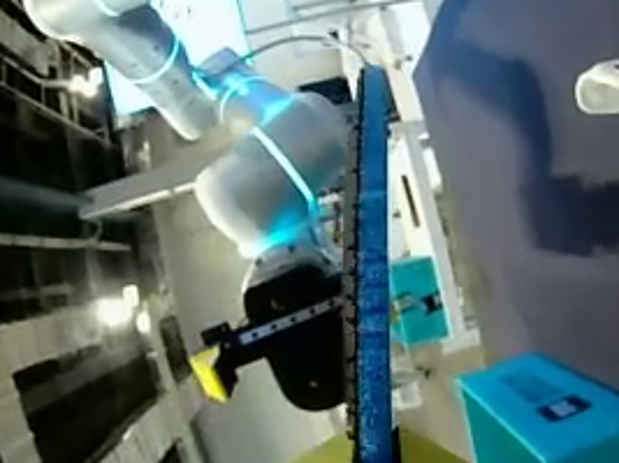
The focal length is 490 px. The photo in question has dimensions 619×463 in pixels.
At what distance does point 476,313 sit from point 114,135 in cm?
685.8

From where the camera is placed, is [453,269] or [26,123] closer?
[453,269]

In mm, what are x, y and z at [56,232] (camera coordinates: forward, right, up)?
(5531, -3158, 2)

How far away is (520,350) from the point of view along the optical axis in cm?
80.1

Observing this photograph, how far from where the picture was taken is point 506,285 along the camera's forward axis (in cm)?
81.0

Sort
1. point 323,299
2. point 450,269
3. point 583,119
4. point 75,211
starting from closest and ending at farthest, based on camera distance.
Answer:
point 323,299 → point 583,119 → point 450,269 → point 75,211

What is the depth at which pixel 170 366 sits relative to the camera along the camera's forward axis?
23.119 ft

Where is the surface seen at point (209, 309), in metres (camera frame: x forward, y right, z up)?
(6.918, -1.450, -1.103)

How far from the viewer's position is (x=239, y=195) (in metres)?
0.509

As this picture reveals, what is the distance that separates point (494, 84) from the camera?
25.91 inches

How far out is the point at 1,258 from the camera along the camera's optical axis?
14.691 ft

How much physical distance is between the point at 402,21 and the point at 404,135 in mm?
1932

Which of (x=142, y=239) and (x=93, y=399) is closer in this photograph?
(x=93, y=399)

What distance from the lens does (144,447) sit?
6035mm

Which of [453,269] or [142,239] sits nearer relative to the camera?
[453,269]

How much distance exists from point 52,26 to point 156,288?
6927 mm

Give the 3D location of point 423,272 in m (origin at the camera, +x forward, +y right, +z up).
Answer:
(1.652, 0.389, -0.140)

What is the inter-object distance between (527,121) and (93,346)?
20.395 ft

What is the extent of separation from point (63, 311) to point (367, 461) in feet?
20.059

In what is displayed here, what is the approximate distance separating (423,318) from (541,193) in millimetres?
1082

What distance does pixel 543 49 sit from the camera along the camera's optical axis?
0.490 meters

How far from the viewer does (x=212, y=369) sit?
10.74 inches

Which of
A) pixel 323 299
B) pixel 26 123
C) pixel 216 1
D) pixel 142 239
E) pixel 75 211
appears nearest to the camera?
pixel 323 299
